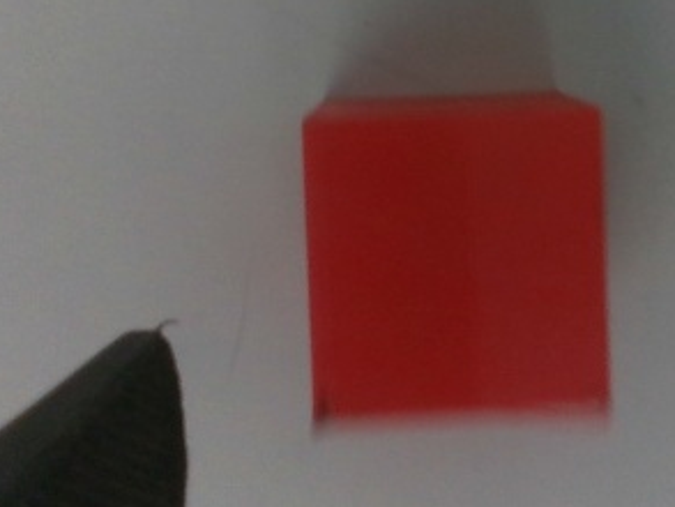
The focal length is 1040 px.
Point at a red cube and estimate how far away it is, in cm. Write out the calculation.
Position in the image: (454, 213)
Edges: (310, 260), (602, 251)
Size in the image = √((602 − 310)² + (260 − 251)²) = 292 px
Physical size ≈ 4.6 cm
Distance from the camera = focal length × physical size ÷ size in the image = 1040 × 4.6 ÷ 292 = 16.4 cm
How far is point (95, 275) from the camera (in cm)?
21.1
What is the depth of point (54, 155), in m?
0.209
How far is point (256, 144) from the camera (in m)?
0.211
